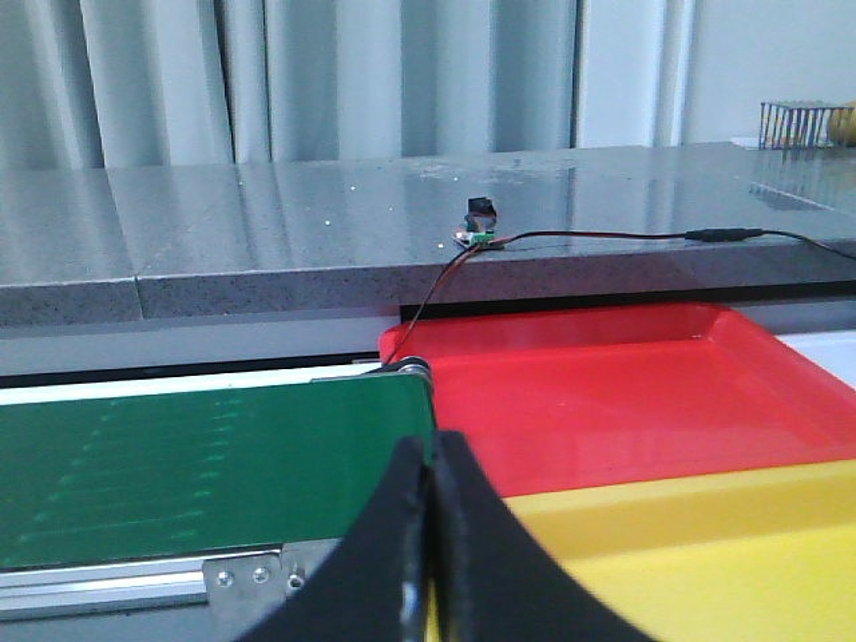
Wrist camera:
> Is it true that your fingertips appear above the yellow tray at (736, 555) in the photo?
Yes.
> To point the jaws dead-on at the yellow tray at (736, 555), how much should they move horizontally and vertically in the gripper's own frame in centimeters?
Move 16.7 cm right and 18.5 cm down.
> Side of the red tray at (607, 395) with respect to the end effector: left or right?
From what I can see, right.
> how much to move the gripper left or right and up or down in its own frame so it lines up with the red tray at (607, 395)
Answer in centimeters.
It's 14.3 cm right and 18.4 cm down in the gripper's frame.
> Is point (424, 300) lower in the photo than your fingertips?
No.
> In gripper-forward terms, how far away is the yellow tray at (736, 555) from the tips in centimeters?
19.7 cm.
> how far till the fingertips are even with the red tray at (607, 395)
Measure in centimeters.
37.8 cm.
